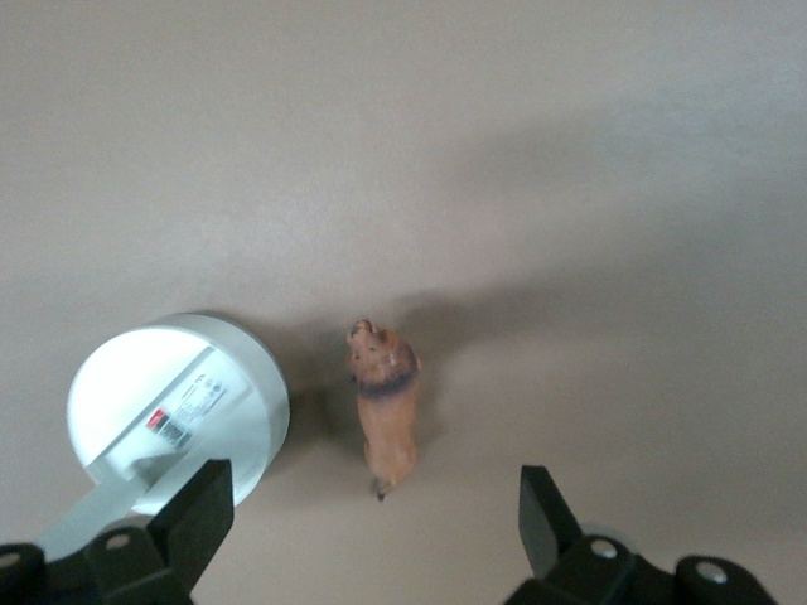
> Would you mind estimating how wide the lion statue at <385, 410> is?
1.2 in
